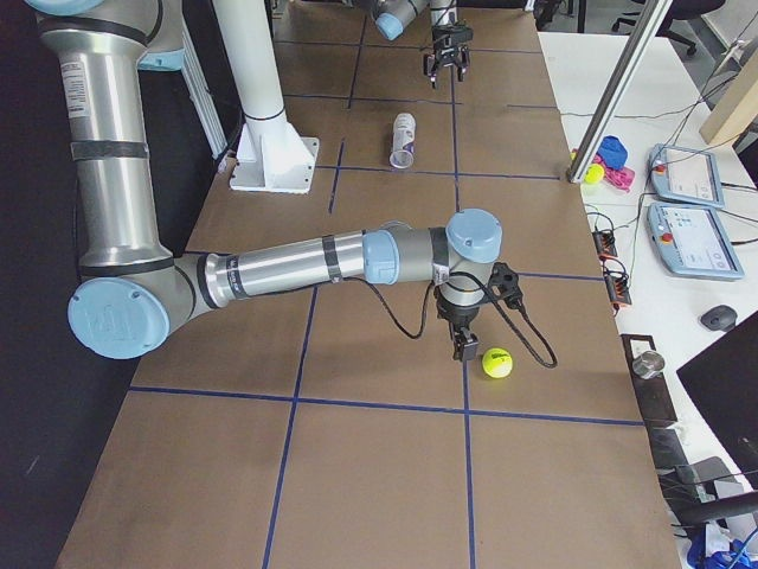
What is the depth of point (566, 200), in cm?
139.5
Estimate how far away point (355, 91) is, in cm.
173.4
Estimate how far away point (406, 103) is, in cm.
169.1
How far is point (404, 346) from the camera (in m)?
1.099
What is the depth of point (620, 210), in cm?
151.0
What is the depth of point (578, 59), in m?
2.063
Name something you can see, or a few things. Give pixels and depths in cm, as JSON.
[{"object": "pink cloth", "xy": [624, 177], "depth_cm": 157.9}, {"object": "aluminium frame post", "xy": [611, 106], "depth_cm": 120.0}, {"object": "black computer monitor", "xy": [721, 381], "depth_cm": 89.1}, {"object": "black computer mouse", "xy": [721, 318], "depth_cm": 122.6}, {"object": "blue cloth", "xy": [612, 152], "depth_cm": 164.8}, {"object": "silver metal cup", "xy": [649, 364], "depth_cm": 108.2}]
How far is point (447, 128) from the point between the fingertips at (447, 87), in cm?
24.3
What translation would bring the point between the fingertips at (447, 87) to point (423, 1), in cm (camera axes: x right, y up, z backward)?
-8.5, 20.7, 9.8
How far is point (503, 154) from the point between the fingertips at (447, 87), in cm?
31.5
